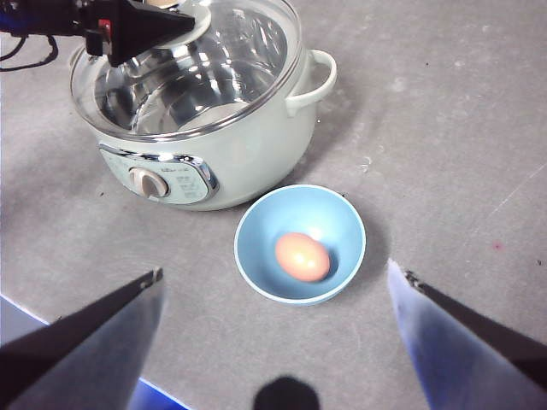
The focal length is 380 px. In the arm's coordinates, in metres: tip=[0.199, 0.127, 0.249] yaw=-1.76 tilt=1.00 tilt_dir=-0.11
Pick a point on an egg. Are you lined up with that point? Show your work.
Egg: at (301, 257)
Where the gripper would land if it went straight down: (312, 400)
Offset right in the picture ≈ -0.003 m
Offset up in the picture ≈ 0.113 m
Picture right, in the arm's axes = (cos(yaw), sin(yaw)) = (cos(-1.76), sin(-1.76)) = (-0.188, -0.982)
Picture up, in the arm's axes = (-sin(yaw), cos(yaw)) = (0.982, -0.188)
Move = offset right × picture right + offset up × picture up = -0.003 × (-0.188, -0.982) + 0.113 × (0.982, -0.188) = (0.112, -0.018) m
Goal = tip + move = (0.199, 0.127) + (0.112, -0.018) = (0.311, 0.109) m
Length of the move = √(0.112² + (-0.018)²) = 0.113 m
Lined up (within 0.02 m)? 0.113 ≥ 0.02, so no
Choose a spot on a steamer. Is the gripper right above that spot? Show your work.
Steamer: at (249, 163)
Where the gripper would land if it went straight down: (312, 400)
Offset right in the picture ≈ -0.049 m
Offset up in the picture ≈ 0.193 m
Picture right, in the arm's axes = (cos(yaw), sin(yaw)) = (cos(-1.76), sin(-1.76)) = (-0.188, -0.982)
Picture up, in the arm's axes = (-sin(yaw), cos(yaw)) = (0.982, -0.188)
Move = offset right × picture right + offset up × picture up = -0.049 × (-0.188, -0.982) + 0.193 × (0.982, -0.188) = (0.199, 0.012) m
Goal = tip + move = (0.199, 0.127) + (0.199, 0.012) = (0.398, 0.139) m
Length of the move = √(0.199² + 0.012²) = 0.199 m
Lined up (within 0.02 m)? 0.199 ≥ 0.02, so no
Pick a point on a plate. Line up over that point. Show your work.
Plate: at (257, 257)
Where the gripper would land if it went straight down: (312, 400)
Offset right in the picture ≈ -0.047 m
Offset up in the picture ≈ 0.121 m
Picture right, in the arm's axes = (cos(yaw), sin(yaw)) = (cos(-1.76), sin(-1.76)) = (-0.188, -0.982)
Picture up, in the arm's axes = (-sin(yaw), cos(yaw)) = (0.982, -0.188)
Move = offset right × picture right + offset up × picture up = -0.047 × (-0.188, -0.982) + 0.121 × (0.982, -0.188) = (0.128, 0.023) m
Goal = tip + move = (0.199, 0.127) + (0.128, 0.023) = (0.327, 0.150) m
Length of the move = √(0.128² + 0.023²) = 0.130 m
Lined up already (within 0.02 m)? 0.130 ≥ 0.02, so no
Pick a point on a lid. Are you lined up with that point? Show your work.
Lid: at (249, 60)
Where the gripper would land if it went straight down: (312, 400)
Offset right in the picture ≈ -0.059 m
Offset up in the picture ≈ 0.365 m
Picture right, in the arm's axes = (cos(yaw), sin(yaw)) = (cos(-1.76), sin(-1.76)) = (-0.188, -0.982)
Picture up, in the arm's axes = (-sin(yaw), cos(yaw)) = (0.982, -0.188)
Move = offset right × picture right + offset up × picture up = -0.059 × (-0.188, -0.982) + 0.365 × (0.982, -0.188) = (0.370, -0.011) m
Goal = tip + move = (0.199, 0.127) + (0.370, -0.011) = (0.569, 0.116) m
Length of the move = √(0.370² + (-0.011)²) = 0.370 m
Lined up (within 0.02 m)? 0.370 ≥ 0.02, so no
